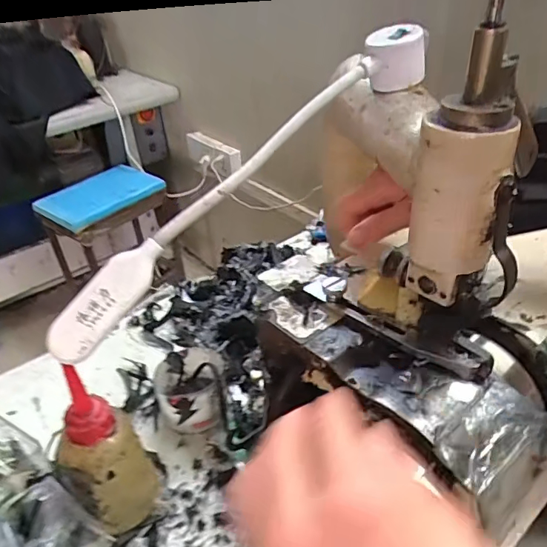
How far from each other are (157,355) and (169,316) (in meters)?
0.057

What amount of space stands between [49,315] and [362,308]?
153.3cm

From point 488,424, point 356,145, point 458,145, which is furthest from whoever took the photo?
point 356,145

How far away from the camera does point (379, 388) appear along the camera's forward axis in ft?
1.063

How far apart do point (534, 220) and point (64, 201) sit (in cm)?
122.6

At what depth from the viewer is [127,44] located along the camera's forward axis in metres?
1.639

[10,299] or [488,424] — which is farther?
[10,299]

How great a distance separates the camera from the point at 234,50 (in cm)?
104.0

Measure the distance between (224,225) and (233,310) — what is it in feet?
3.374

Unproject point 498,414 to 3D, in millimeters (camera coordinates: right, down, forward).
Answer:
(144, 90, 306)

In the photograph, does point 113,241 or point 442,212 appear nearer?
point 442,212

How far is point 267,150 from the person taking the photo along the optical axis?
0.984 ft

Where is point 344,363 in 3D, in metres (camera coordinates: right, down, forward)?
(0.051, 0.065, 0.343)

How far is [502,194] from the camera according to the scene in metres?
0.255

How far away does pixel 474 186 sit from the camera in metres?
0.253

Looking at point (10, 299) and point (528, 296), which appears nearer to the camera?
point (528, 296)

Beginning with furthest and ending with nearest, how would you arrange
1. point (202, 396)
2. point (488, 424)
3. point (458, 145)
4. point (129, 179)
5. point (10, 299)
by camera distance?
1. point (10, 299)
2. point (129, 179)
3. point (202, 396)
4. point (488, 424)
5. point (458, 145)

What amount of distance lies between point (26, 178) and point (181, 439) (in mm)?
1276

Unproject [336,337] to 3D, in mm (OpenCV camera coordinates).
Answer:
(48, 48, 360)

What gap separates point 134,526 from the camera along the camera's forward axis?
1.255 ft

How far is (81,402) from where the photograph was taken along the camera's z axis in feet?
1.087

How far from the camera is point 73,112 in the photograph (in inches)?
50.17

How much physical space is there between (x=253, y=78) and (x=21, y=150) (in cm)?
72.5
